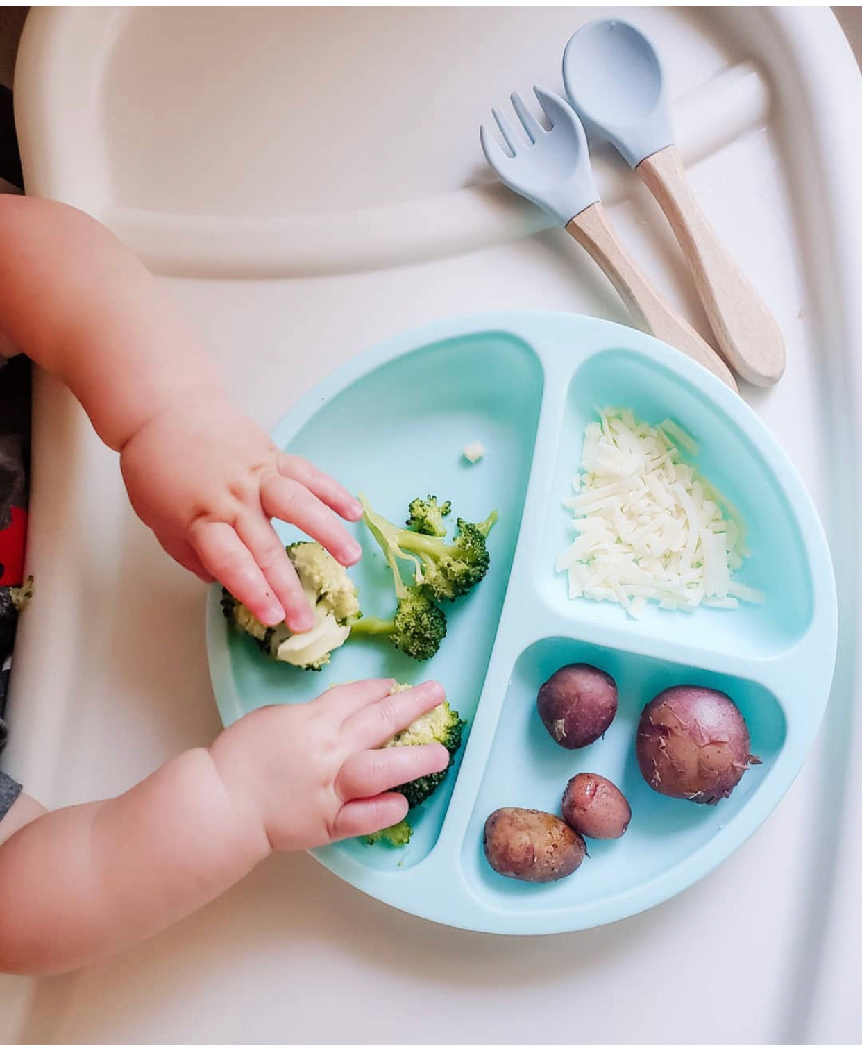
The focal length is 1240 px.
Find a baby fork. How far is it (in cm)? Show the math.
Position in the image: (584, 213)
Endpoints: (498, 110), (733, 389)
Apparent size = sqrt((733 - 498)**2 + (389 - 110)**2) = 365 px
Actual size ~ 11.9 cm
Distance from the camera = focal length * actual size / apparent size = 1240 * 11.9 / 365 = 40.4 cm
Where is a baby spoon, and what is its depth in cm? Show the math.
Position in the image: (652, 150)
Endpoints: (585, 28), (771, 383)
Apparent size = sqrt((771 - 585)**2 + (383 - 28)**2) = 401 px
Actual size ~ 13.0 cm
Distance from the camera = focal length * actual size / apparent size = 1240 * 13.0 / 401 = 40.2 cm
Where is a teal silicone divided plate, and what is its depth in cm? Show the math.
Position in the image: (537, 617)
Endpoints: (484, 318), (621, 916)
Apparent size = sqrt((621 - 484)**2 + (916 - 318)**2) = 613 px
Actual size ~ 19.2 cm
Distance from the camera = focal length * actual size / apparent size = 1240 * 19.2 / 613 = 38.8 cm
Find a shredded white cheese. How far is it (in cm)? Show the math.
Position in the image: (652, 521)
Endpoints: (590, 423), (708, 605)
Apparent size = sqrt((708 - 590)**2 + (605 - 423)**2) = 217 px
Actual size ~ 6.9 cm
Distance from the camera = focal length * actual size / apparent size = 1240 * 6.9 / 217 = 39.4 cm
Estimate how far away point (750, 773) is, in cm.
37.9
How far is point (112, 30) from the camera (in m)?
0.421
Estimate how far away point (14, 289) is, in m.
0.384
